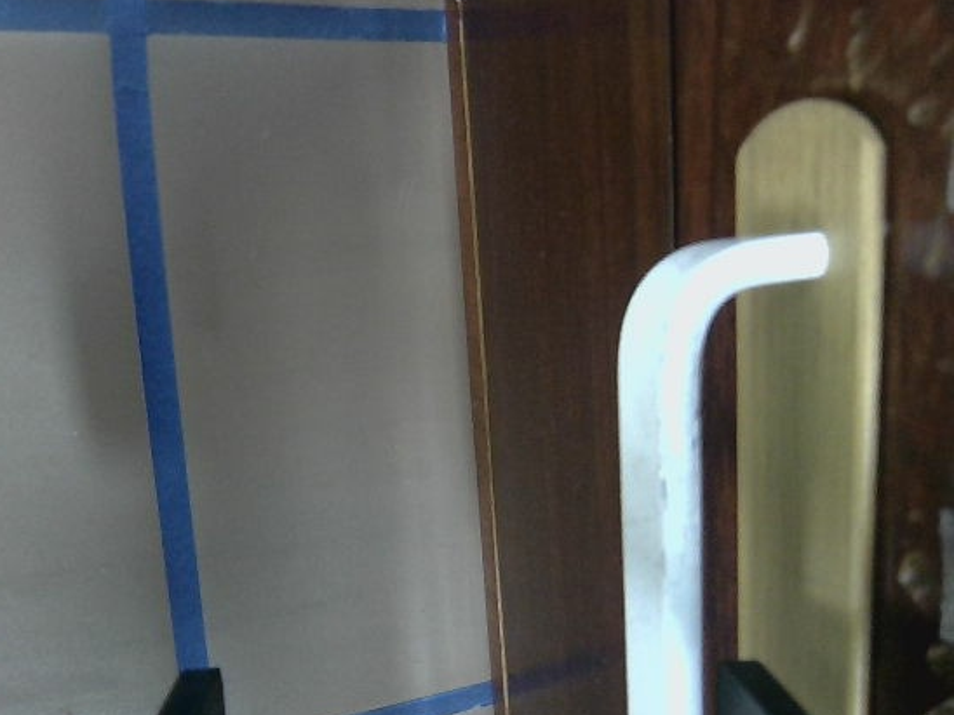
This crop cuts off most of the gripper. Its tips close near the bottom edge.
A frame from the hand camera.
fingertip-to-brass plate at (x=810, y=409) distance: 8.2 cm
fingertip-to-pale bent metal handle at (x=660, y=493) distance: 6.0 cm
